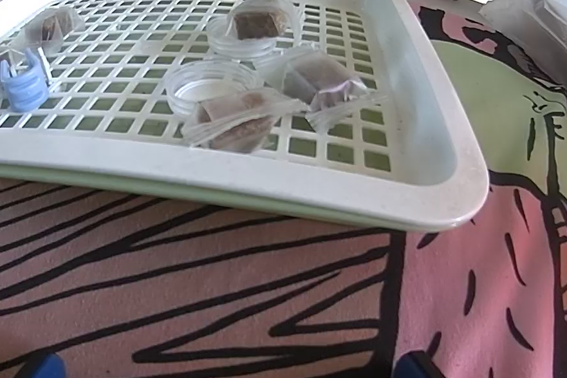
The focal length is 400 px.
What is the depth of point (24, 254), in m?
0.135
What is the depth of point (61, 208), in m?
0.148
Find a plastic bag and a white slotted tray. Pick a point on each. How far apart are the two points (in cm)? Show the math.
Plastic bag: at (239, 122), depth ≈ 11.8 cm
White slotted tray: at (403, 163), depth ≈ 14.7 cm
Offset across the image ≈ 6.8 cm
Depth offset = 14.7 - 11.8 = 2.9 cm
Straight-line distance = √(offset across the image² + depth offset²) = √(6.8² + 2.9²) = 7.4 cm
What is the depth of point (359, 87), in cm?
15.2
